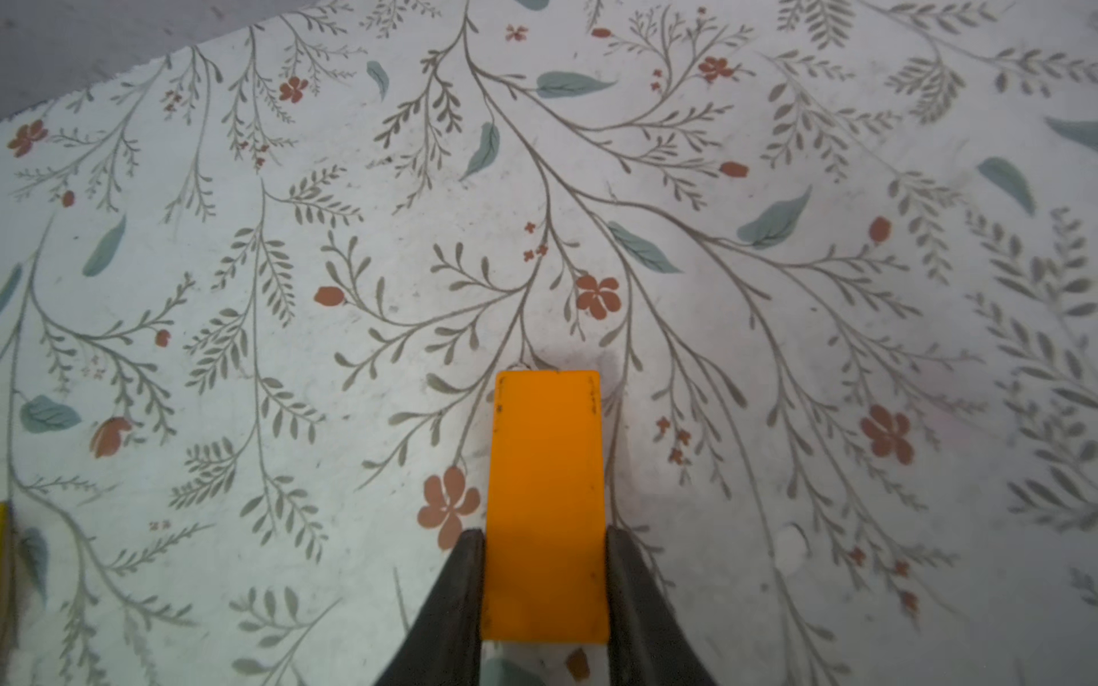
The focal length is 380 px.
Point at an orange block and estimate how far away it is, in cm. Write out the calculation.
Pixel: (546, 506)
Endpoints: (487, 507), (604, 507)
Size in the image = 604 - 487 = 117 px
True size ~ 2.8 cm
Distance = focal length * true size / size in the image = 380 * 2.8 / 117 = 9.1 cm
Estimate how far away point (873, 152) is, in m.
0.138
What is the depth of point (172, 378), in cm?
13.0
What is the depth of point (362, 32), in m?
0.180
